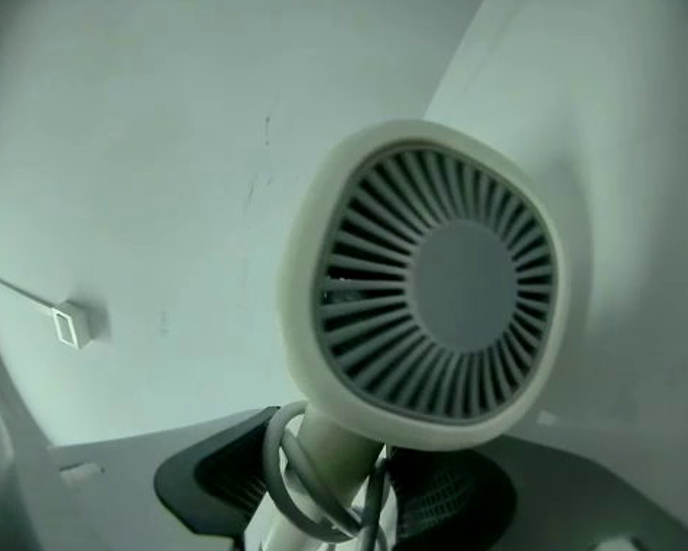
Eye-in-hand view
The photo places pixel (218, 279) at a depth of 31.6 centimetres.
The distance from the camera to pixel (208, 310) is 32.8 centimetres.
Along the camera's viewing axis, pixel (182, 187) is 27.1 centimetres out.
